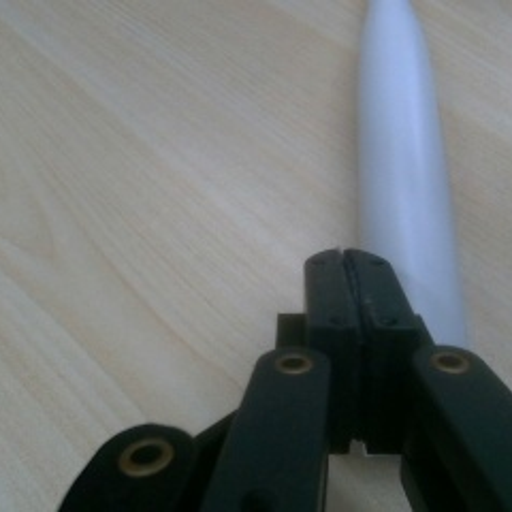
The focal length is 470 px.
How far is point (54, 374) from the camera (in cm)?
13.0
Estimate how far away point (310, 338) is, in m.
0.078
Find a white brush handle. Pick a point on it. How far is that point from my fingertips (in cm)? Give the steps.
Where the fingertips would meet: pixel (336, 283), depth: about 11.2 cm
White brush handle: pixel (406, 186), depth: about 13.5 cm
Ahead = object depth - fingertip depth = 13.5 - 11.2 = 2.3 cm
Right of the fingertips: about 2.2 cm
Down from the fingertips: about -2.7 cm
Total distance = sqrt(ahead^2 + right^2 + down^2) = sqrt(2.3^2 + 2.2^2 + (-2.7)^2) = 4.2 cm
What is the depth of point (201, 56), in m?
0.180
